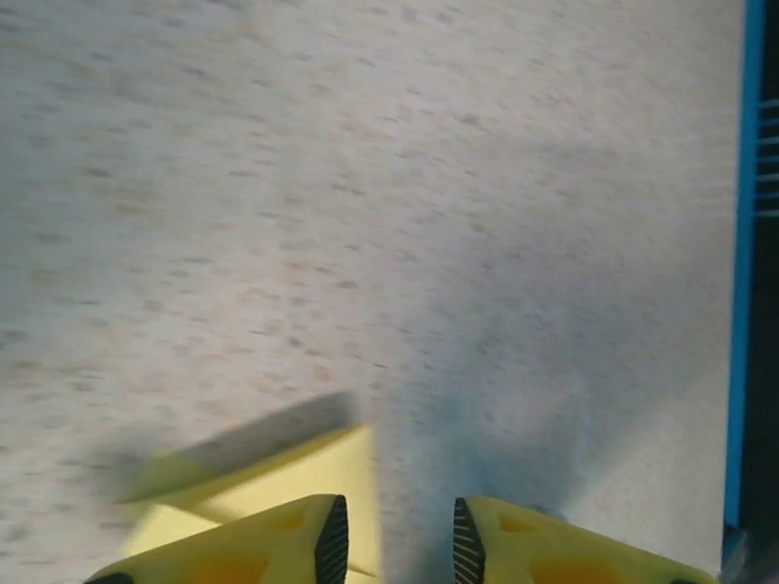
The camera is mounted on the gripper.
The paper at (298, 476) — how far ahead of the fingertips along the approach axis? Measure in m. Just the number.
0.058
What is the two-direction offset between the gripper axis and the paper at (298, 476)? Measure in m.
left: 0.032, down: 0.044
